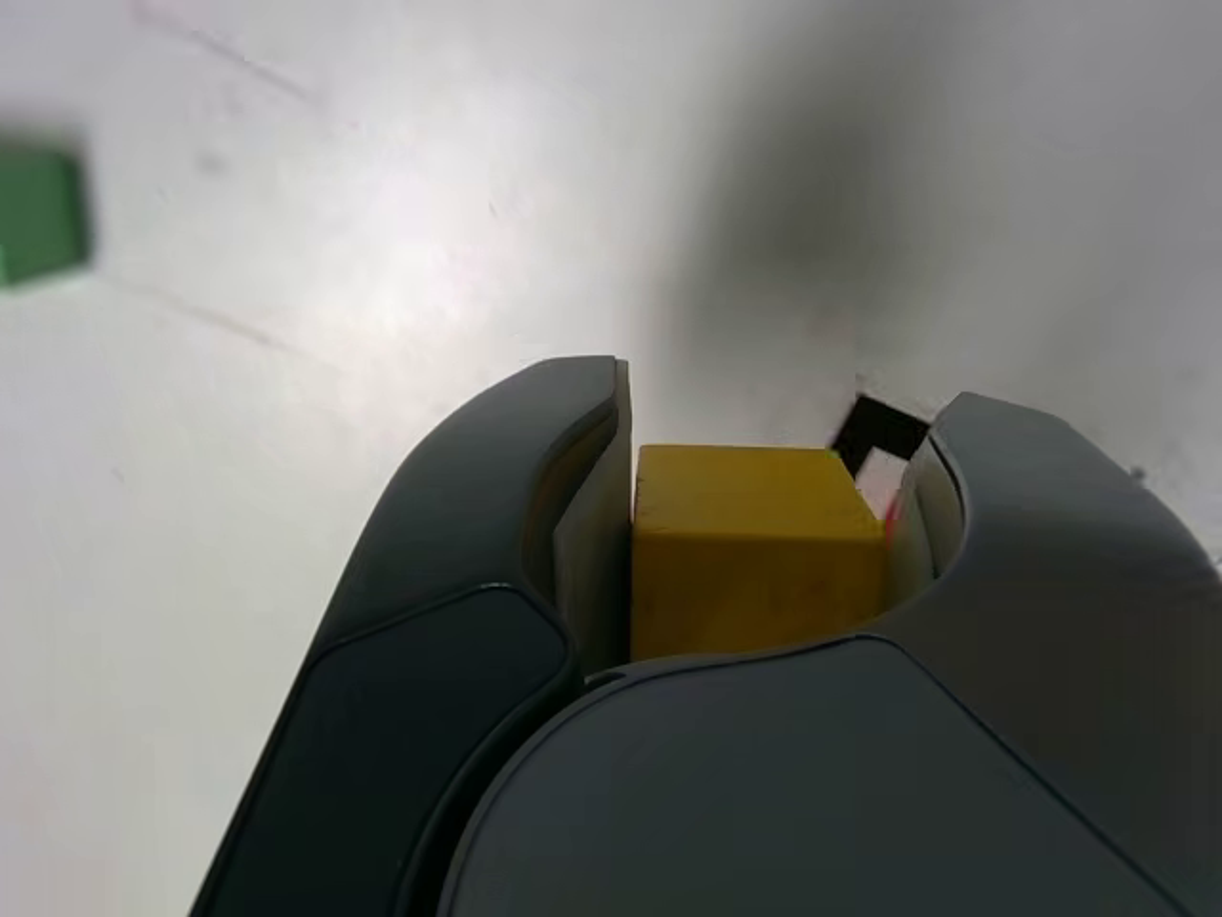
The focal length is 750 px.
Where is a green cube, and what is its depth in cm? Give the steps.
Pixel: (37, 214)
Opposite edges: (46, 136), (46, 277)
Apparent size = 277 - 136 = 141 px
Physical size ≈ 4.8 cm
Distance = focal length × physical size / apparent size = 750 × 4.8 / 141 = 25.5 cm
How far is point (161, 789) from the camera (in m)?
0.365
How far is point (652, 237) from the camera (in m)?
0.269
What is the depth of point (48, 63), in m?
0.247
